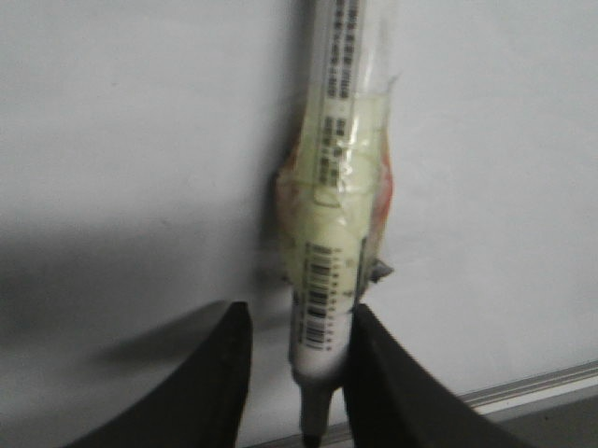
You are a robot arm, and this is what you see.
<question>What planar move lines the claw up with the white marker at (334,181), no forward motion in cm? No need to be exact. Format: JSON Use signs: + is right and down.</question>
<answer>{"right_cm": 1, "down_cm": -5}</answer>
